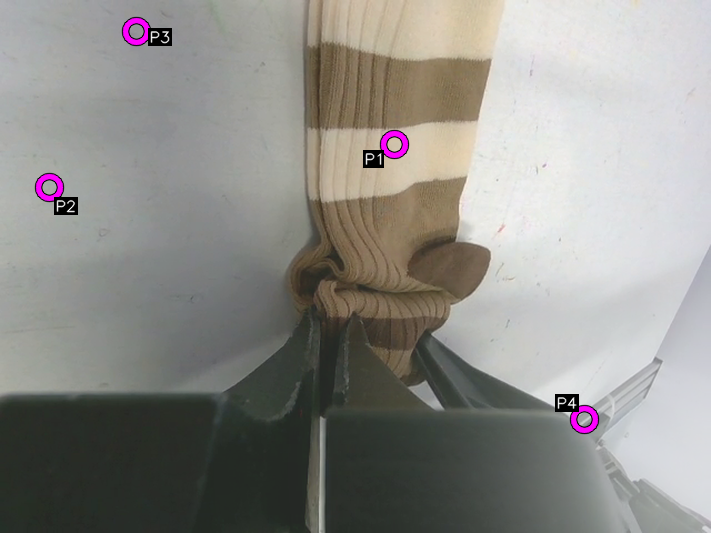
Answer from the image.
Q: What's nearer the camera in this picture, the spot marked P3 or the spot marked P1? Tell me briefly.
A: Should be the spot marked P3.
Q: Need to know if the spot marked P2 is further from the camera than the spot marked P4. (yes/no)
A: no
